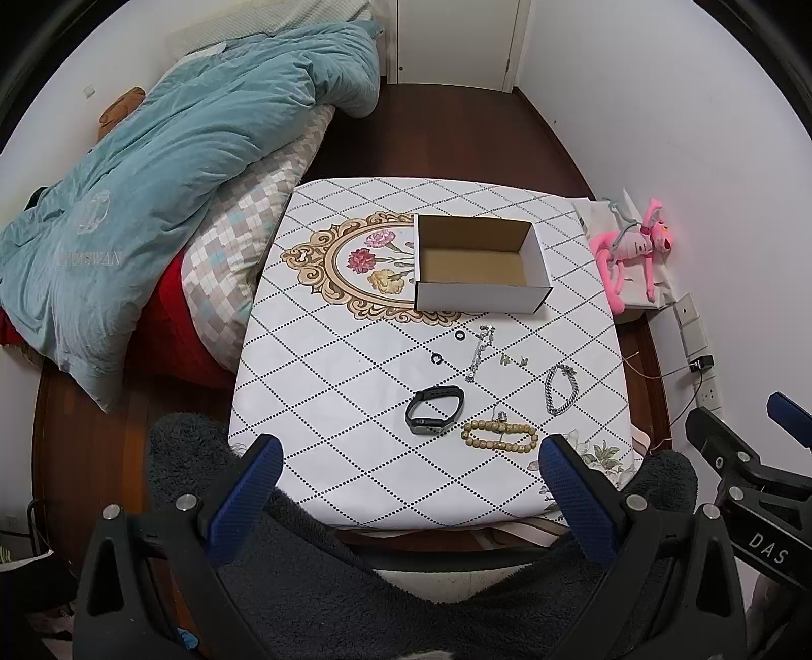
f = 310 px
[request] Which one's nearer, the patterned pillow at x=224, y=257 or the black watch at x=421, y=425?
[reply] The black watch.
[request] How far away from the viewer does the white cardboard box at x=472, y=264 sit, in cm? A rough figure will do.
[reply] The camera is 47 centimeters from the white cardboard box at x=472, y=264.
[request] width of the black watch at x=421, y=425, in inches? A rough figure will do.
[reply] Just about 3 inches.
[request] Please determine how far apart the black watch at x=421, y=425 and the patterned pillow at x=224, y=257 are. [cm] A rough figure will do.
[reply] It comes to 41 centimeters.
